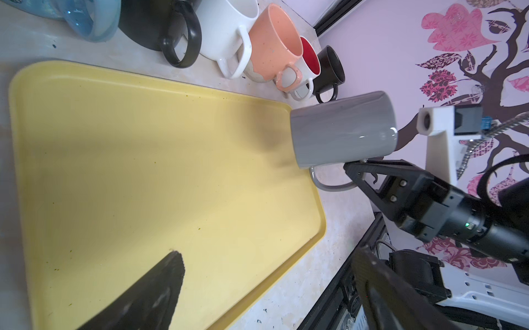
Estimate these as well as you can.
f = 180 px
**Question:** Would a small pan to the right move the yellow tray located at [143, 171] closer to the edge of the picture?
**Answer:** yes

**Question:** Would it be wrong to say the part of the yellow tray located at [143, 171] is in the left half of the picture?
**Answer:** no

